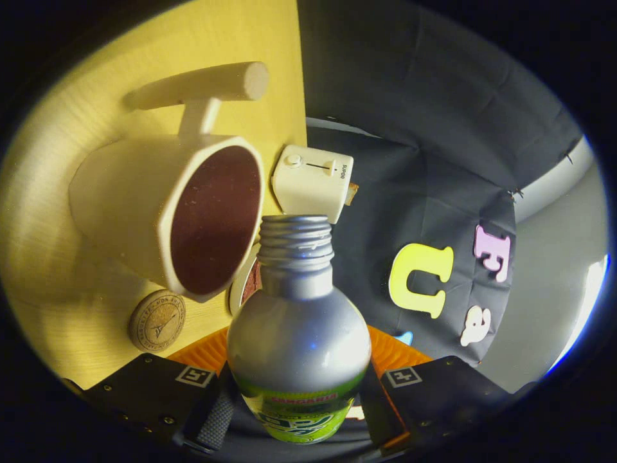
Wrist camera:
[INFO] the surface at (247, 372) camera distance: 66 millimetres
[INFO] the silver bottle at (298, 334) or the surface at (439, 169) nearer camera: the silver bottle at (298, 334)
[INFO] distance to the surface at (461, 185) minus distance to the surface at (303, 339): 787 millimetres
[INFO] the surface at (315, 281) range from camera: 79 millimetres
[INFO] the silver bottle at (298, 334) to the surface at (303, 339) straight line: 3 millimetres
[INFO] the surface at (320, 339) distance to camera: 68 millimetres
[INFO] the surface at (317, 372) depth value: 62 millimetres
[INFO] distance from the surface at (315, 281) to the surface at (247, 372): 54 millimetres
